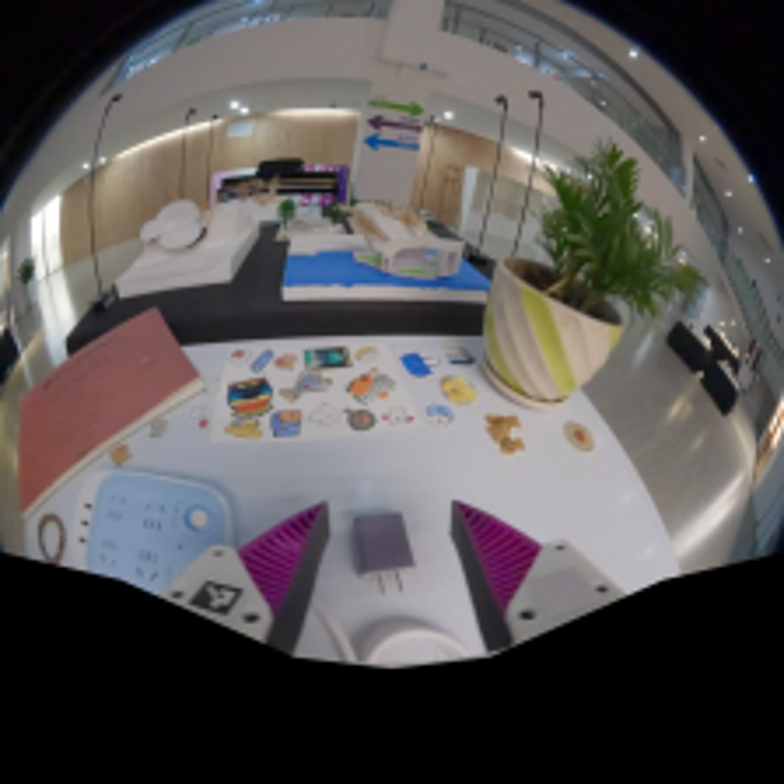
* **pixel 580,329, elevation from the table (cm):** 13.9
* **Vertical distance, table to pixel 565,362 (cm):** 9.5
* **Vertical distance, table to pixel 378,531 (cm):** 2.5
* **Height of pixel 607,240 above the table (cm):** 23.5
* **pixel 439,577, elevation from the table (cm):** 0.0
